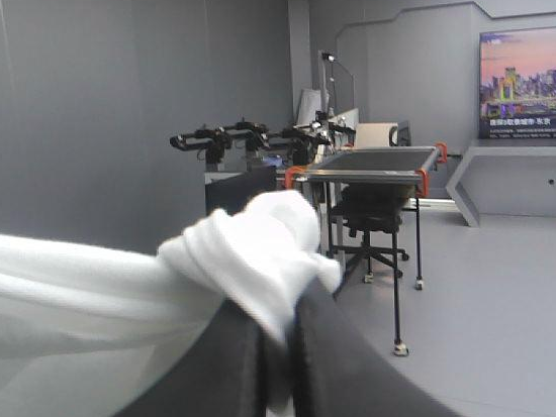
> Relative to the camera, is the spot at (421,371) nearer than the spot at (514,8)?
Yes.
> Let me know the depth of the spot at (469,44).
Around 449 cm.
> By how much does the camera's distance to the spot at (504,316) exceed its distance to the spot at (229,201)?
Around 79 cm.
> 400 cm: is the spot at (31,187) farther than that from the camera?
No.
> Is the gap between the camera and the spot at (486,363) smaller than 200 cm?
No.
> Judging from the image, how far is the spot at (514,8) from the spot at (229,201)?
Around 338 cm.
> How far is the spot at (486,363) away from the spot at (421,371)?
Around 34 cm.
